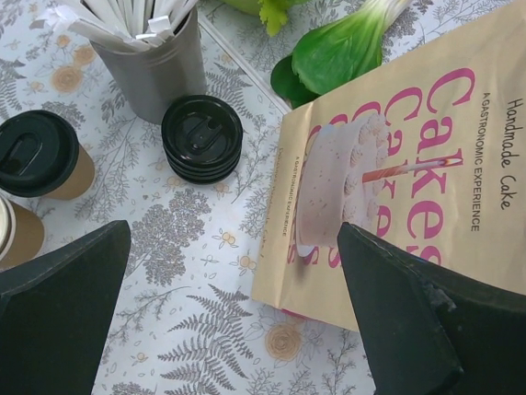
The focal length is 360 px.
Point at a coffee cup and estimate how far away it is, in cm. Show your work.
Position in the image: (37, 158)
Opposite edges: (40, 110), (40, 195)
Apparent span = 195 − 110 = 85 px
Physical span ≈ 8.7 cm
Distance from the camera = focal length × physical span ÷ apparent span = 360 × 8.7 ÷ 85 = 36.8 cm
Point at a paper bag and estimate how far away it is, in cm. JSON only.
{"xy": [443, 119], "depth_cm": 21.1}
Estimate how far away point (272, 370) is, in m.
0.398
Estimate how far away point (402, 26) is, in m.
0.501
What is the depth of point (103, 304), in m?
0.123
